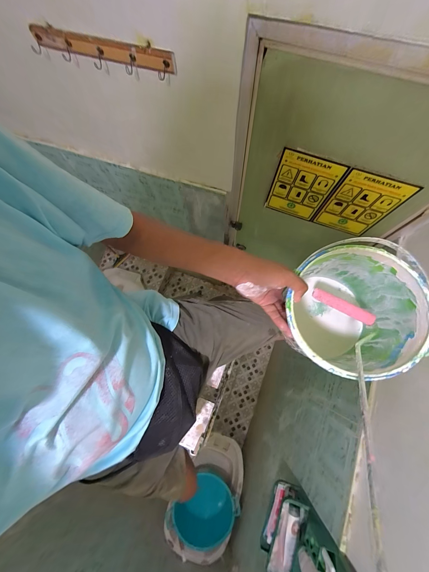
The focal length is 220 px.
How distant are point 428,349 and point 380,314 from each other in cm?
12.5

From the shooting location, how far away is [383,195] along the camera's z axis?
0.715m

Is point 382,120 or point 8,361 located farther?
point 382,120

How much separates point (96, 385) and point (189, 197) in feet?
3.043

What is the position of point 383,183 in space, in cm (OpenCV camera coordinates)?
(51.8, -31.3, 67.6)

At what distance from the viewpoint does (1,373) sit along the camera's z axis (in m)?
0.191

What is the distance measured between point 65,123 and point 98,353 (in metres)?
1.011

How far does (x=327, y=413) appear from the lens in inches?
36.06

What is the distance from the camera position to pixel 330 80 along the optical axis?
19.51 inches

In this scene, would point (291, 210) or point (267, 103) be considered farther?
point (291, 210)

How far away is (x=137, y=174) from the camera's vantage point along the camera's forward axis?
101.2 centimetres

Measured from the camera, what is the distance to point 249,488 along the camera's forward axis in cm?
151.2

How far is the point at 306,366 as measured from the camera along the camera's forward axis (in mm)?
1167

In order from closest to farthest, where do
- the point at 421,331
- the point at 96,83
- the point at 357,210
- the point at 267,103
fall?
the point at 421,331, the point at 267,103, the point at 96,83, the point at 357,210

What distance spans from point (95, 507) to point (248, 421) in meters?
1.269

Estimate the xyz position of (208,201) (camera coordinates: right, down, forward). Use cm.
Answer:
(-2.7, -38.6, 100.5)

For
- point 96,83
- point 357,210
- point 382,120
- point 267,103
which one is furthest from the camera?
point 357,210

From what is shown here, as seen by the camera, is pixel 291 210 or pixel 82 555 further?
pixel 82 555

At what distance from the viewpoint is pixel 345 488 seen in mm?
669

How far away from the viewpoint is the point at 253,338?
1.599 ft

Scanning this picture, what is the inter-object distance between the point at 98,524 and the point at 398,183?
235.2 cm

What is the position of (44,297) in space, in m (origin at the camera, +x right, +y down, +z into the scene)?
(-0.160, 0.011, 0.208)

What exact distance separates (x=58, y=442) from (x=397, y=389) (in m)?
0.753
